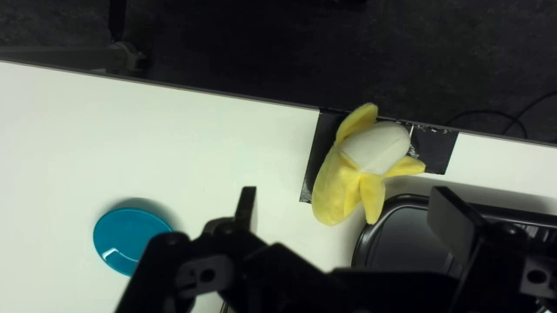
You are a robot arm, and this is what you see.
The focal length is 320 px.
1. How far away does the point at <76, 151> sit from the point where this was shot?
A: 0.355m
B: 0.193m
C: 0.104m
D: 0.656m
A
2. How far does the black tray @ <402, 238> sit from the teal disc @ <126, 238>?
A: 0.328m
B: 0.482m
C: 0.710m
A
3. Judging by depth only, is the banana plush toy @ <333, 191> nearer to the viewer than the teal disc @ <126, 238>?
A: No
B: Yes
B
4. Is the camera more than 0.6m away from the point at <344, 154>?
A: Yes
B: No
B
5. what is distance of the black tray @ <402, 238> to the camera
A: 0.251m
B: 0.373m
B
